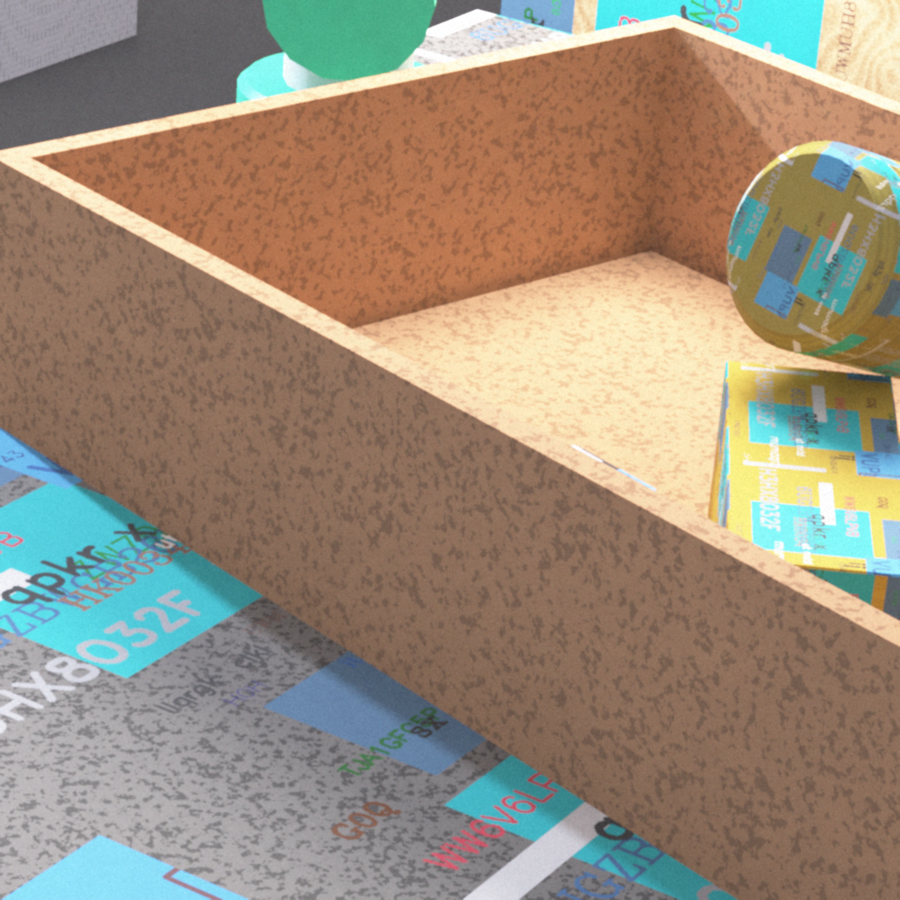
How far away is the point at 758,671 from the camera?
103.2 cm

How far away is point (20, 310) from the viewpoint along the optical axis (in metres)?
1.327

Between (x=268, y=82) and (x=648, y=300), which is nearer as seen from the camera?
(x=648, y=300)

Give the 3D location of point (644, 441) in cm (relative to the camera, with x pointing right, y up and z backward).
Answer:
(8.5, 0.4, -138.8)

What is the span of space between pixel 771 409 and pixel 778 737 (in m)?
0.245

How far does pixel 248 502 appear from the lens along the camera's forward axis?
1.231 metres

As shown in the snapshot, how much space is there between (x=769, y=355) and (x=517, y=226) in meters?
0.139

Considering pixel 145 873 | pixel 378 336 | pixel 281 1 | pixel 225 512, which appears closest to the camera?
pixel 145 873

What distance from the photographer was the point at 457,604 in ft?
3.758

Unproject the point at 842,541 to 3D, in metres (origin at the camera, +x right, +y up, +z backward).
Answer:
(0.142, -0.033, -1.149)

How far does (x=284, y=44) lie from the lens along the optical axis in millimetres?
1647

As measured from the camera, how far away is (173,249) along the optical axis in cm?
123.6

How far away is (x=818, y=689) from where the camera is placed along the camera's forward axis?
39.86 inches

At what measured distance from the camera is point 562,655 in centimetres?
110.7

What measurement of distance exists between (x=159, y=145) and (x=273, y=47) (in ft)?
11.601

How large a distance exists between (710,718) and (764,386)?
0.248m

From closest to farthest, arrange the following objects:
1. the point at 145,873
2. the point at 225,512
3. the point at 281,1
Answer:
the point at 145,873 < the point at 225,512 < the point at 281,1

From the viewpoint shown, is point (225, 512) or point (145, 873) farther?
point (225, 512)

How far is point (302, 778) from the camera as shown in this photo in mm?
1116

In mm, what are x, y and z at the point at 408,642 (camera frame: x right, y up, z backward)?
(-15, -71, -1173)

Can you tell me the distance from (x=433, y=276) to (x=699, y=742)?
0.483m

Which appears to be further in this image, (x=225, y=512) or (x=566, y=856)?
(x=225, y=512)

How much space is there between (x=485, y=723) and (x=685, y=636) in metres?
0.120
